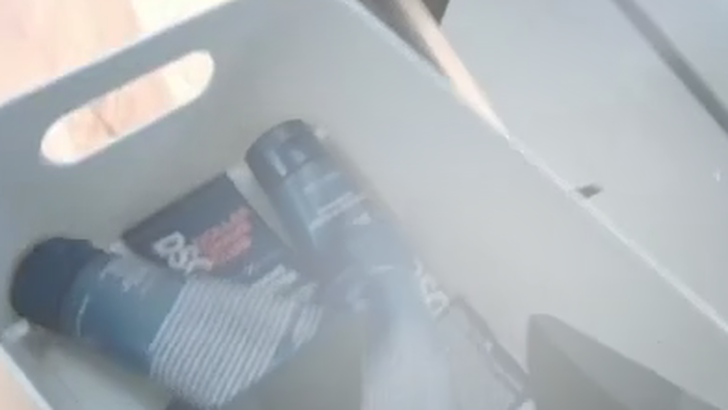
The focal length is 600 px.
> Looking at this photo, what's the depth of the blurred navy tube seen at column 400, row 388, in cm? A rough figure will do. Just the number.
18
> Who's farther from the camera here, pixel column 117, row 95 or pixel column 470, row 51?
pixel column 470, row 51
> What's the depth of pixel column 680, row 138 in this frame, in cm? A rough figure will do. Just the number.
140
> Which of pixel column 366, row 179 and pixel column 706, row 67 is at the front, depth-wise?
pixel column 366, row 179
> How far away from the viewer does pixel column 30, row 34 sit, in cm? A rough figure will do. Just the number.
28
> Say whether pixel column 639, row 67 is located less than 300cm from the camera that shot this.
Yes.
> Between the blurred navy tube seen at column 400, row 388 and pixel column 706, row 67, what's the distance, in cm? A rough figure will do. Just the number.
170
